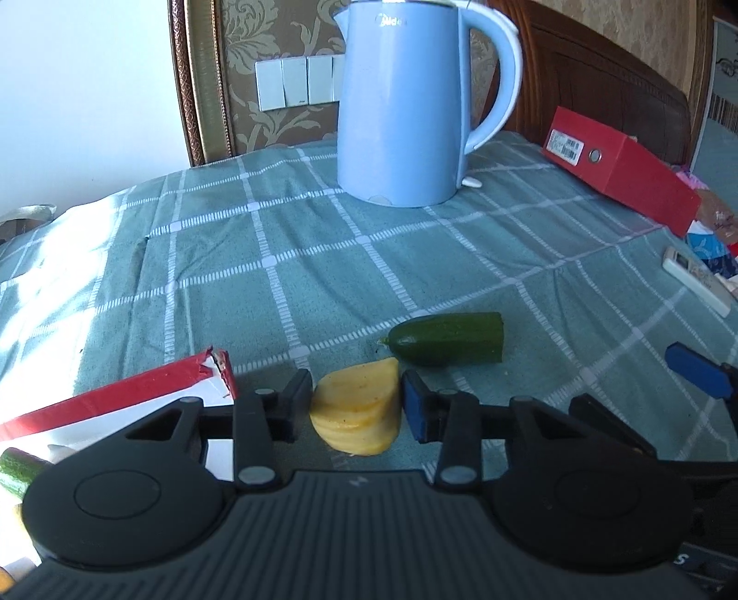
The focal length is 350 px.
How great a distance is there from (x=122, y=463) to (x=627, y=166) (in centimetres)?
55.4

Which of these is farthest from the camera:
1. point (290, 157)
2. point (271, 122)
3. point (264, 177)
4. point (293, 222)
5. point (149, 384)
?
point (271, 122)

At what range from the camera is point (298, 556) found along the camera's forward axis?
4.0 centimetres

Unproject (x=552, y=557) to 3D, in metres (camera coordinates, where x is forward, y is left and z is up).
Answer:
(0.035, -0.030, -0.041)

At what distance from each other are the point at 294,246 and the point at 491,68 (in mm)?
725

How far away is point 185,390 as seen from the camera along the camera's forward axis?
178 millimetres

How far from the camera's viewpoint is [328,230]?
32.8 centimetres

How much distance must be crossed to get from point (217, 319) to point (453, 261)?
20.3 centimetres

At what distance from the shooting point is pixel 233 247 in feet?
1.01

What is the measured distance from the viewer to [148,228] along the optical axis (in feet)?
1.12

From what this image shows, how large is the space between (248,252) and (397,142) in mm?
184

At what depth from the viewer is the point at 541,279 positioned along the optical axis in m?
0.27

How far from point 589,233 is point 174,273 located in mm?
452

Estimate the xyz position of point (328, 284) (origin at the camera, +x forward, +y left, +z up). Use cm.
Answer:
(27.2, 2.3, 0.6)

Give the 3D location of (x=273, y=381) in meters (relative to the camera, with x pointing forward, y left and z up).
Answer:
(0.201, 0.052, -0.054)

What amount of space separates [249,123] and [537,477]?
0.61 m

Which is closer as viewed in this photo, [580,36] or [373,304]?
[373,304]

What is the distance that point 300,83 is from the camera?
0.50 metres

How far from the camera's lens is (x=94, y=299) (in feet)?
0.84

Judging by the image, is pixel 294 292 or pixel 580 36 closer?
pixel 294 292

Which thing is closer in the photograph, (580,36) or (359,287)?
(359,287)

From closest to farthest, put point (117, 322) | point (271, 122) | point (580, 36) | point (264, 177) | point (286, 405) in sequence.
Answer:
point (286, 405) → point (117, 322) → point (264, 177) → point (271, 122) → point (580, 36)

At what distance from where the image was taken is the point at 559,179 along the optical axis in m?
0.46
